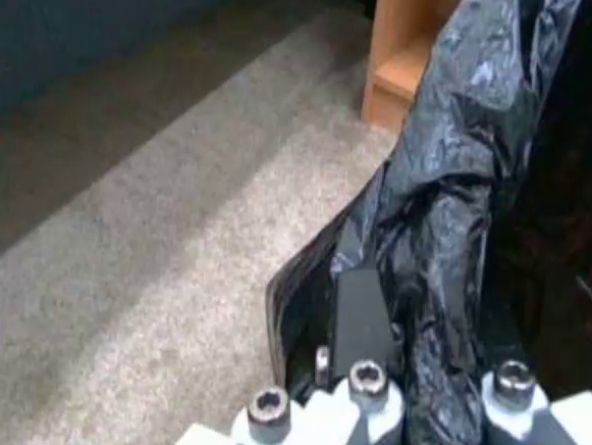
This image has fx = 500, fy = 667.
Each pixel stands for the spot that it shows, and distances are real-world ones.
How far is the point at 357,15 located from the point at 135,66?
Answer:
464 mm.
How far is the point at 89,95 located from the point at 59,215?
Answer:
222 mm.
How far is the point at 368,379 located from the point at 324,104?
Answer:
762 mm.
